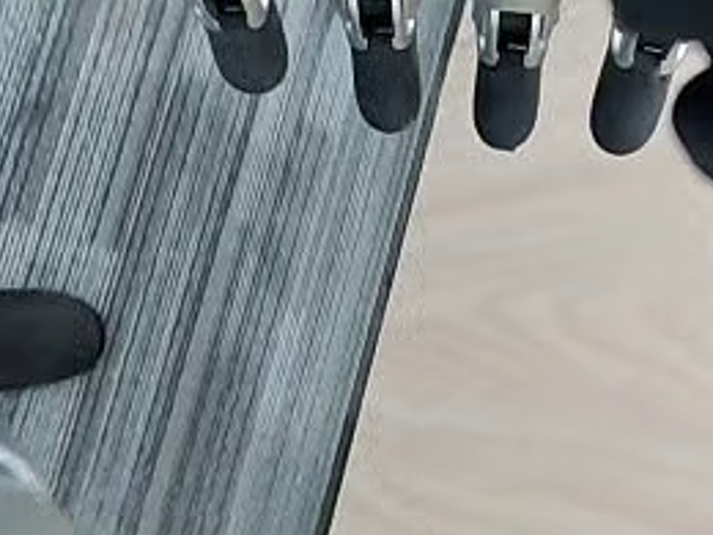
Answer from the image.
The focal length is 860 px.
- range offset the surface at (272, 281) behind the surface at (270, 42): 51 centimeters.
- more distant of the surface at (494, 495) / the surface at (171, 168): The surface at (171, 168).
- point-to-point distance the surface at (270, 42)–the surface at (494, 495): 43 centimeters.
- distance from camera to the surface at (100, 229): 64 centimeters.
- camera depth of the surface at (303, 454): 69 centimeters.
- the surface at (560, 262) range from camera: 55 centimeters.
